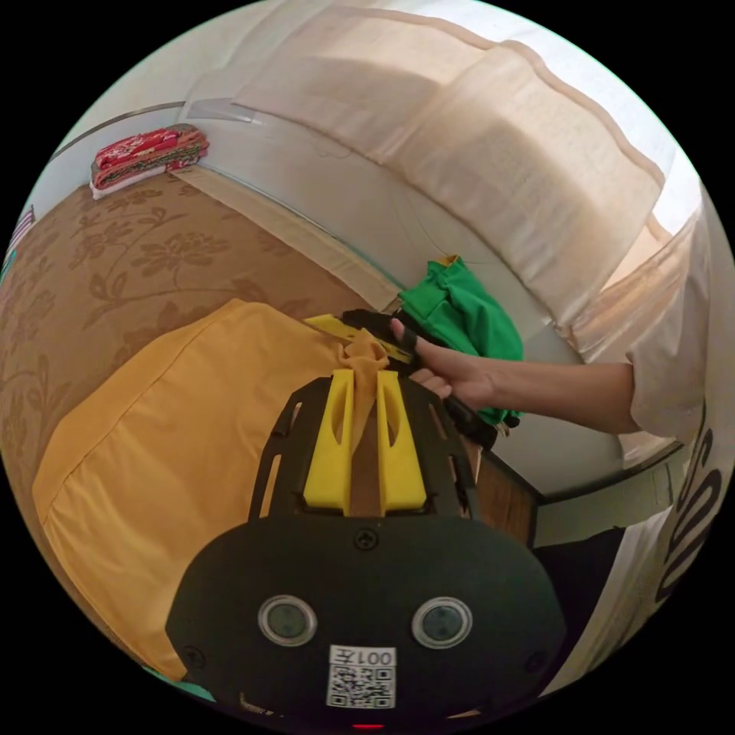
Pixel (325, 544) is at a depth of 1.8 in.
The distance of pixel (357, 557) from pixel (435, 537) is about 0.8 in.
The camera sees pixel (346, 535) at a depth of 1.9 in.
Taking depth into account, pixel (391, 532) and pixel (354, 528) are 0.4 in apart.
